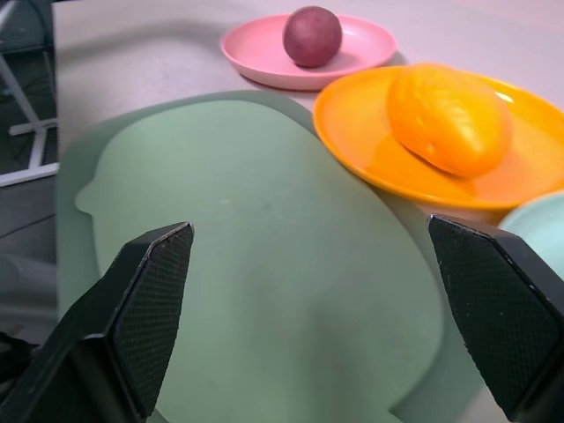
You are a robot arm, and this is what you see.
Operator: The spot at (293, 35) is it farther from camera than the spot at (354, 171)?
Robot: yes
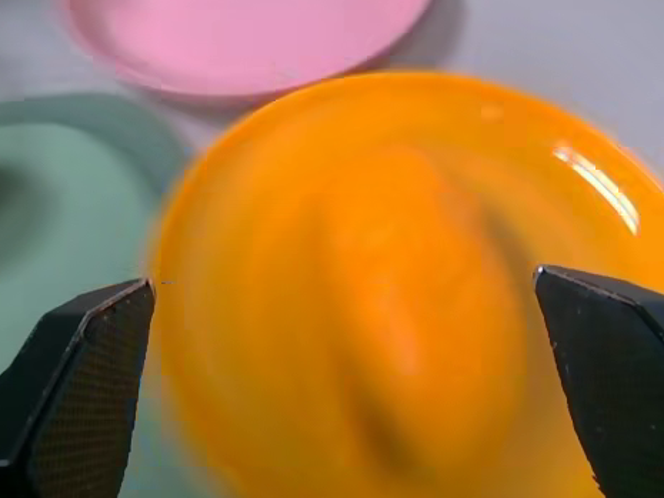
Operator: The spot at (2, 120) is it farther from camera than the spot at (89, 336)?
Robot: yes
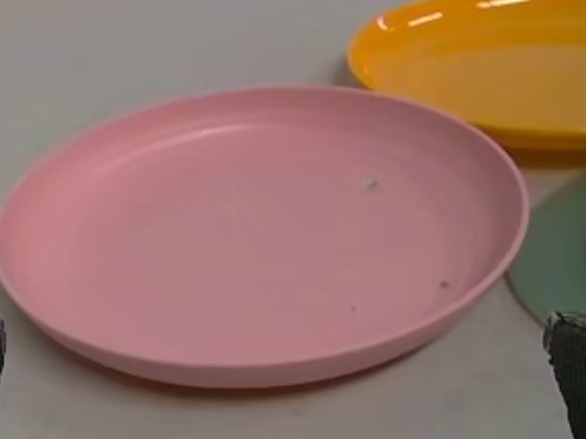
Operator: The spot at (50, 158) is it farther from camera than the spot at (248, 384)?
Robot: yes
